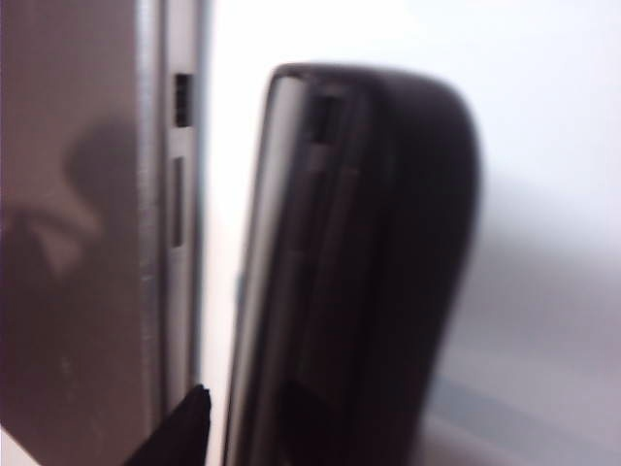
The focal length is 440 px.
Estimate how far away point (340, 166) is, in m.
0.09
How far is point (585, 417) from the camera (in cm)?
8.7
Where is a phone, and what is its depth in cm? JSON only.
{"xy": [365, 183], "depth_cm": 9.2}
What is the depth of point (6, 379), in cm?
20.5
